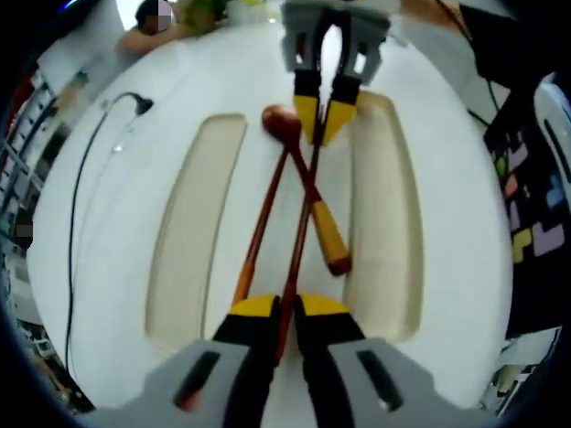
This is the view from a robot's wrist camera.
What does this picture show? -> A gripper with yellow-tipped fingers is over a white table holding reddish-brown wooden utensils and two long cream-coloured trays or case halves.
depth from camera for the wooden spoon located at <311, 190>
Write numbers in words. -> one hundred forty-seven millimetres
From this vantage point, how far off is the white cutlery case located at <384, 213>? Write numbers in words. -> one hundred forty-one millimetres
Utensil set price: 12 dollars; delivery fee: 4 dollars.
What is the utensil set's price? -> 12 dollars
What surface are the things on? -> They are on a white table.
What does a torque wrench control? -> How tightly a bolt is turned
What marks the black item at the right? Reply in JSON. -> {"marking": "multicoloured blocky shapes"}
